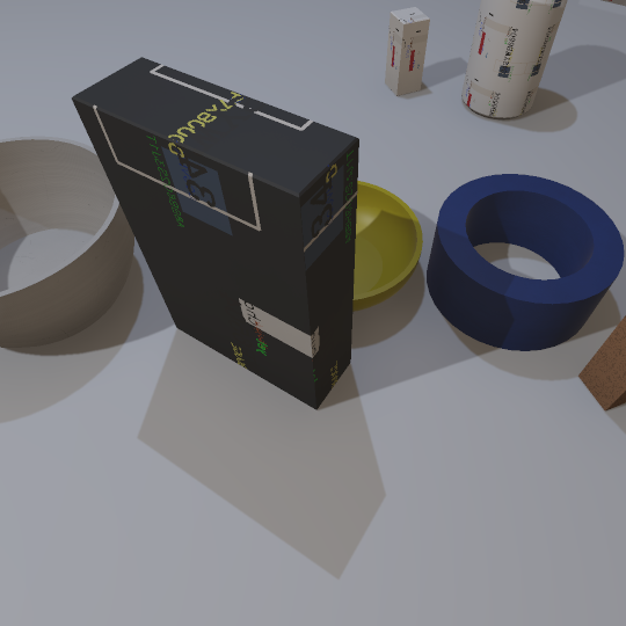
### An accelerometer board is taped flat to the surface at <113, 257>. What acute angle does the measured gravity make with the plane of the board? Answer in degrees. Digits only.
6

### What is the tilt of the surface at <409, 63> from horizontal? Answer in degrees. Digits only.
90

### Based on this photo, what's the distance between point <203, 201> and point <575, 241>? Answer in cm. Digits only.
24.0

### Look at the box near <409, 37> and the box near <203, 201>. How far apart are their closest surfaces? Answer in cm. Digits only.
27.6

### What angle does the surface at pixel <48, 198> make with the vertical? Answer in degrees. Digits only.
20

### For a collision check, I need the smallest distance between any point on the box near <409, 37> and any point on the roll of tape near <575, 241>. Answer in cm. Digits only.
18.5

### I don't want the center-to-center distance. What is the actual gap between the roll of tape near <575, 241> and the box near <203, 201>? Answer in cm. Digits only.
7.0

